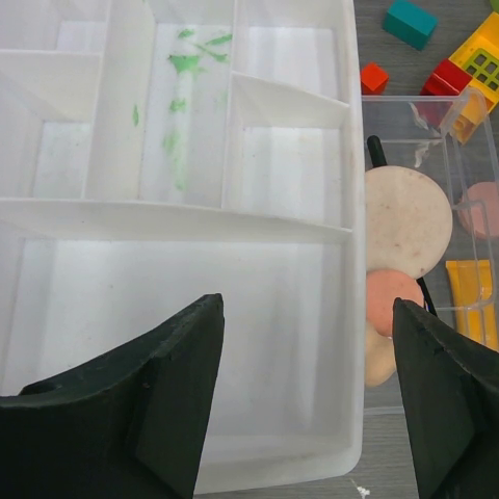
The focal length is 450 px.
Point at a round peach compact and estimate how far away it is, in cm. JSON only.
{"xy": [406, 202], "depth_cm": 33.1}
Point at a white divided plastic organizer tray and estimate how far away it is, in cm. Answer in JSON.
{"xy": [131, 171], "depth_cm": 21.4}
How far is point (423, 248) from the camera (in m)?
0.32
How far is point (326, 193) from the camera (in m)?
0.23
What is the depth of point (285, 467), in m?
0.17
